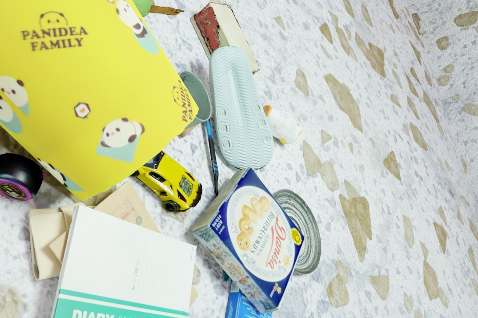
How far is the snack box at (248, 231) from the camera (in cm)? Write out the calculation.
Edges: (210, 203), (285, 291)
Real size across the view ≈ 19.7 cm
Apparent size = √((285 - 210)² + (291 - 203)²) = 116 px
Focal length ≈ 410 px
Depth = focal length · real size / apparent size = 410 · 19.7 / 116 = 69.6 cm
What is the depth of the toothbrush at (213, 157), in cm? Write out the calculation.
Edges: (208, 119), (218, 194)
Real size across the view ≈ 13.8 cm
Apparent size = √((218 - 208)² + (194 - 119)²) = 76 px
Depth = focal length · real size / apparent size = 410 · 13.8 / 76 = 74.4 cm
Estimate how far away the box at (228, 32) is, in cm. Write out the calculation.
Edges: (218, 2), (253, 73)
Real size across the view ≈ 17.0 cm
Apparent size = √((253 - 218)² + (73 - 2)²) = 79 px
Depth = focal length · real size / apparent size = 410 · 17.0 / 79 = 88.2 cm
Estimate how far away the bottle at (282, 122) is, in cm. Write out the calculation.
Edges: (262, 107), (299, 135)
Real size across the view ≈ 10.5 cm
Apparent size = √((299 - 262)² + (135 - 107)²) = 46 px
Depth = focal length · real size / apparent size = 410 · 10.5 / 46 = 93.6 cm
